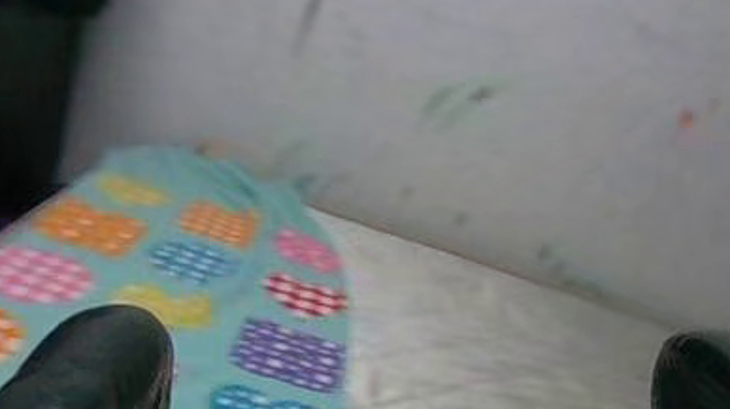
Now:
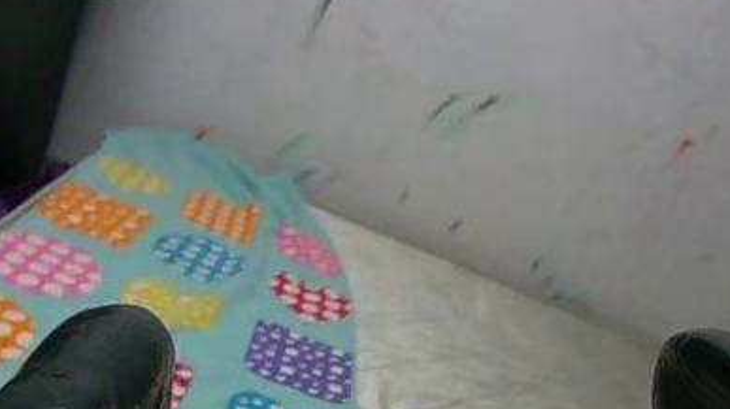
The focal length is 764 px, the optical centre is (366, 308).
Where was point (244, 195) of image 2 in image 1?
[242, 202]
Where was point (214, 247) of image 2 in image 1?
[208, 252]
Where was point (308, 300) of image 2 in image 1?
[302, 297]
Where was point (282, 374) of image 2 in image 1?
[268, 366]
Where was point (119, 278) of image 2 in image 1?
[111, 284]
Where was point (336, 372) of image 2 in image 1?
[326, 363]
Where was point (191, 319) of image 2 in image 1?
[180, 319]
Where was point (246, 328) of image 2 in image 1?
[234, 326]
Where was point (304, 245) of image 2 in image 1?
[302, 246]
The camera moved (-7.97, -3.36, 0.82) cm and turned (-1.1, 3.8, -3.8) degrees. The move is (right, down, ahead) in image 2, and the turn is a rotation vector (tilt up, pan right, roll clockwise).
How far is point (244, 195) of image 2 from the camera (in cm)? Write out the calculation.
Match in image 1: (242, 202)
Lens distortion: small
Corrected for the turn = (242, 202) rotated by (1.1, -3.8, 3.8) degrees = (197, 176)
Disparity in x = 197 - 244 = -47 px
Pixels from centre = 197 - 366 = -169 px
Depth = (focal length · move right - pixels from centre · move ahead) / disparity = (764 · (-7.97) - (-169) · 0.82) / (-47) = (-6089.08 - (-138.58)) / (-47) = -5950.5 / (-47) = 126.6 cm
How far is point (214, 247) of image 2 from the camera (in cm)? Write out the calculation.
Match in image 1: (208, 252)
Lens distortion: small
Corrected for the turn = (208, 252) rotated by (1.1, -3.8, 3.8) degrees = (159, 224)
Disparity in x = 159 - 214 = -55 px
Pixels from centre = 159 - 366 = -207 px
Depth = (focal length · move right - pixels from centre · move ahead) / disparity = (764 · (-7.97) - (-207) · 0.82) / (-55) = (-6089.08 - (-169.74)) / (-55) = -5919.34 / (-55) = 107.6 cm
